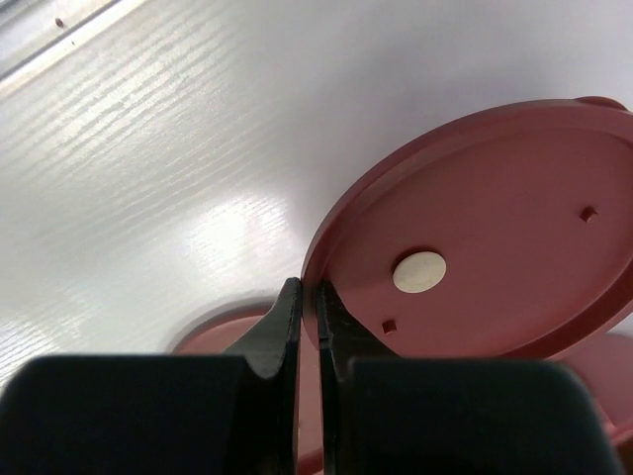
Input: In this image, is the dark-red disc lid near x=495, y=228 over 20 cm away from the camera?
Output: no
Input: How far away does the spot at pixel x=292, y=163 sit from the point where this was shot?
Output: about 19 cm
Input: What's the z-distance of the spot at pixel x=214, y=154 from the camera?
Output: about 19 cm
Input: Need depth of the spot at pixel x=93, y=64 from the camera.
Output: about 16 cm
Input: In terms of distance to the camera, which is greater: the spot at pixel x=500, y=216 or the spot at pixel x=514, y=75?
Output: the spot at pixel x=514, y=75
Input: The spot at pixel x=127, y=275 — depth?
Output: about 21 cm
Input: If you stretched a string from the spot at pixel x=514, y=75 straight to the spot at pixel x=93, y=64, how long would it be?
Output: about 20 cm
Input: How much distance lies between the spot at pixel x=292, y=163 and the dark-red disc lid near x=495, y=228, point to point?
Output: about 10 cm
